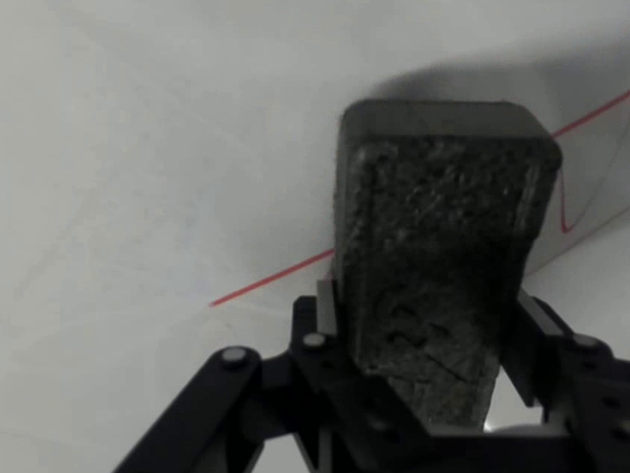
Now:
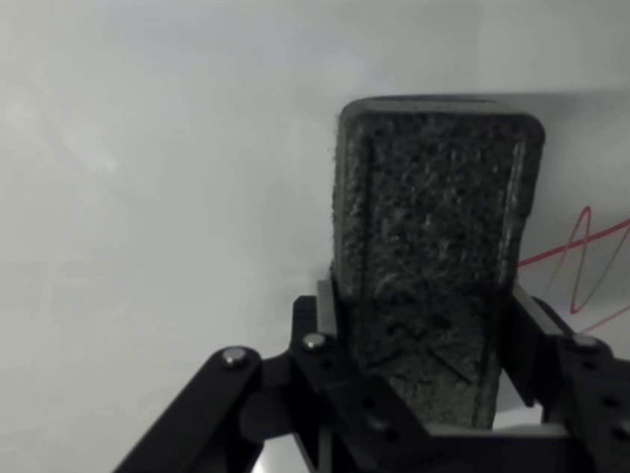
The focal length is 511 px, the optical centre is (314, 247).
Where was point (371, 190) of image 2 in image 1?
moved
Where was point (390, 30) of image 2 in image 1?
out of view
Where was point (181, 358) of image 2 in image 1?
hidden
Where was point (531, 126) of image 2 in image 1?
moved
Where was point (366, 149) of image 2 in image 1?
moved
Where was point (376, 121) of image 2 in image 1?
moved
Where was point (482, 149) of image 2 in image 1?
moved
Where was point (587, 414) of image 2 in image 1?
on the gripper
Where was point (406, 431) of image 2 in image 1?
on the gripper
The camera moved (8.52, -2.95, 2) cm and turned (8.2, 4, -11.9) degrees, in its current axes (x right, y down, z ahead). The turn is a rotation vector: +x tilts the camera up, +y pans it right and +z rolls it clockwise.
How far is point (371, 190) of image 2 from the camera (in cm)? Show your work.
Match in image 1: it moved, so can't triangulate
Depth by eye ~ 13.6 cm
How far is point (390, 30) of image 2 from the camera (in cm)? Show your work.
Match in image 1: out of view, so can't triangulate
Depth by eye ~ 16.3 cm
